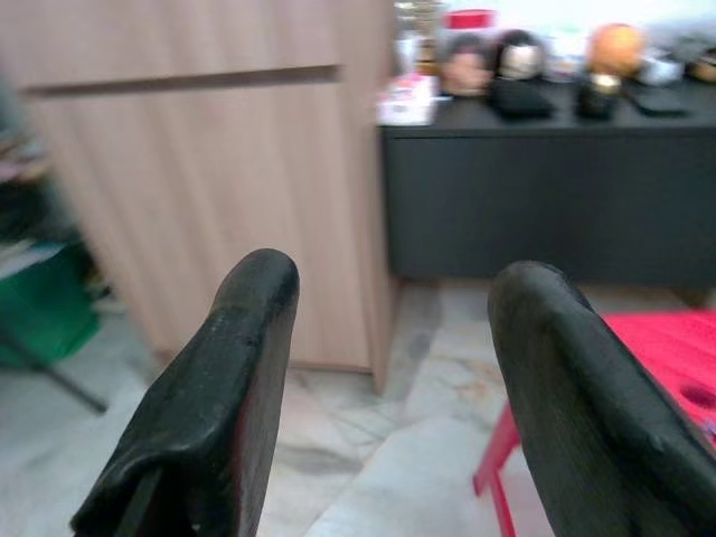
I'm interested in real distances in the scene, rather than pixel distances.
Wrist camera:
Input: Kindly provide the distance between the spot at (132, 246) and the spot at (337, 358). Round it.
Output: 48cm.
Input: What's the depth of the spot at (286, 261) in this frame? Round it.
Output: 10cm.
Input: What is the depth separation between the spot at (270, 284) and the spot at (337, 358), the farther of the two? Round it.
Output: 89cm.
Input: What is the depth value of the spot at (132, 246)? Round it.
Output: 89cm.
